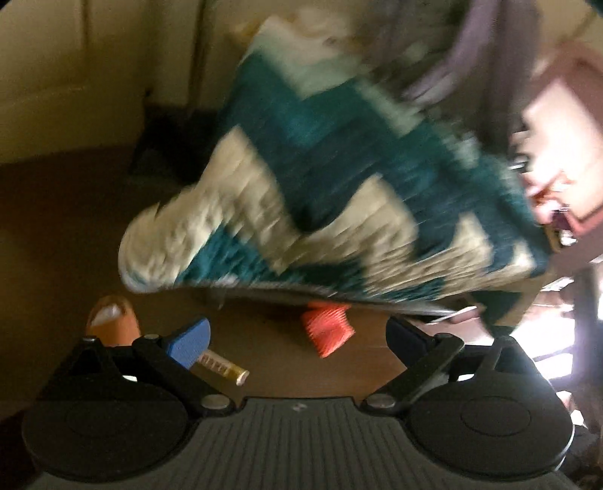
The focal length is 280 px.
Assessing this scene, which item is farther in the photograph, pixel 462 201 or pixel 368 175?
pixel 462 201

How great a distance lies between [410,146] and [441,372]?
1.082 ft

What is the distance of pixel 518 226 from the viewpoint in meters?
0.368

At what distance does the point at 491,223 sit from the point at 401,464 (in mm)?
395

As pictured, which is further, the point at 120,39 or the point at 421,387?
the point at 120,39

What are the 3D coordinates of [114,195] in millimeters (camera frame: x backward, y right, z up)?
(-555, -434, 128)

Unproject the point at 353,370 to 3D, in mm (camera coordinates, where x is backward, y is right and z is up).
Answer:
(-568, 121, -263)

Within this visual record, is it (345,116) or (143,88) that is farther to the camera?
(143,88)

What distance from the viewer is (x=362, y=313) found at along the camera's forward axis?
0.633 meters

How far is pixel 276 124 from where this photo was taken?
0.261 m

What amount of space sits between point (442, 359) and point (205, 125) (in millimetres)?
702

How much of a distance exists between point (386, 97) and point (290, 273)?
11.96 inches

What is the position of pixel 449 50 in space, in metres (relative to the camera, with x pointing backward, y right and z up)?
(-0.319, 0.241, 0.318)

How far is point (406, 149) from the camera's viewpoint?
32.6 cm

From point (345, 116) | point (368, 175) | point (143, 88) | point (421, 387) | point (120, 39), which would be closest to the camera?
point (421, 387)

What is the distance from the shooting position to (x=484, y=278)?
0.353 meters

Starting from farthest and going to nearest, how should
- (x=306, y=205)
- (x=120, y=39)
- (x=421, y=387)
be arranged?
(x=120, y=39), (x=306, y=205), (x=421, y=387)

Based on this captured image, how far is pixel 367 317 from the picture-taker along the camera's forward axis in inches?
24.87

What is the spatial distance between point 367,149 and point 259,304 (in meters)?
0.389

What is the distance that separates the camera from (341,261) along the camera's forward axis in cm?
29.7

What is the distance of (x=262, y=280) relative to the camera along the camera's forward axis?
0.361 metres

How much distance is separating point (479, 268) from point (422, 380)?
0.335m

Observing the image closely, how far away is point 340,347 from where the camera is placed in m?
0.583
